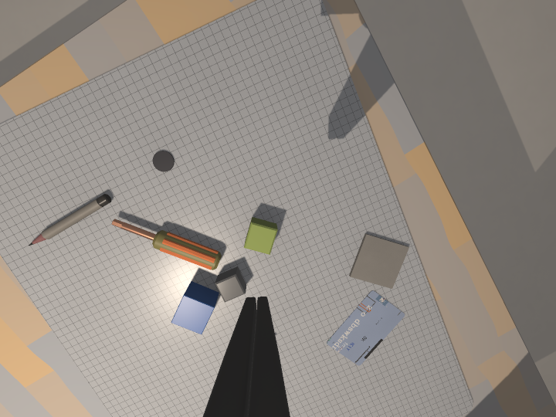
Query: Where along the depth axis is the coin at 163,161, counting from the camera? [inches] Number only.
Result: 12.2
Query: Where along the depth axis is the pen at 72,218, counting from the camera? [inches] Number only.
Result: 12.1
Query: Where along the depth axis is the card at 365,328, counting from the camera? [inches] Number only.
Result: 14.2
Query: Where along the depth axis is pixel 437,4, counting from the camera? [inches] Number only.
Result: 35.3
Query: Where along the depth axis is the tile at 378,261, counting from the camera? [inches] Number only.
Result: 13.4
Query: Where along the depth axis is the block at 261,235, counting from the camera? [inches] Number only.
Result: 11.9
